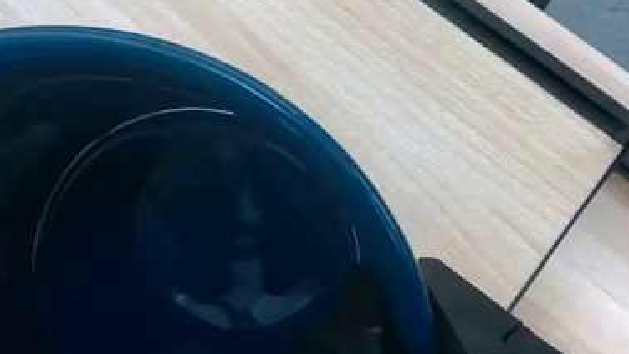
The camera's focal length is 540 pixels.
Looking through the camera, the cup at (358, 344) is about 7.0 centimetres away.
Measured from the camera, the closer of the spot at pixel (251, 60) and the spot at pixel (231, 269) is the spot at pixel (231, 269).
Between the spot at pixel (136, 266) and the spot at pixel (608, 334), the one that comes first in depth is the spot at pixel (136, 266).
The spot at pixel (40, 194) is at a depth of 14.0 centimetres.
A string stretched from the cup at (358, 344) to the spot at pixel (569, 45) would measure 24.8 centimetres.
